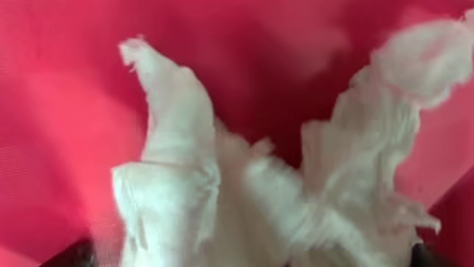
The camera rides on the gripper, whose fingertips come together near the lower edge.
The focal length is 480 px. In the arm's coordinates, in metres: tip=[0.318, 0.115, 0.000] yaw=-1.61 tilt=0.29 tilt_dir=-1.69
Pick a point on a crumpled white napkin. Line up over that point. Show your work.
Crumpled white napkin: pixel (270, 232)
Spot straight below the gripper: (249, 265)
Error right in the picture: about 0.001 m
Error up in the picture: about 0.014 m
Picture right, in the arm's axes = (cos(yaw), sin(yaw)) = (cos(-1.61), sin(-1.61)) = (-0.039, -0.999)
Picture up, in the arm's axes = (-sin(yaw), cos(yaw)) = (0.999, -0.039)
Move = error right * picture right + error up * picture up = 0.001 * (-0.039, -0.999) + 0.014 * (0.999, -0.039) = (0.014, -0.002) m
Goal = tip + move = (0.318, 0.115) + (0.014, -0.002) = (0.332, 0.113) m
Distance to move = sqrt(0.014^2 + (-0.002)^2) = 0.014 m
Lined up before the move (within 0.02 m)? 0.014 < 0.02, so yes
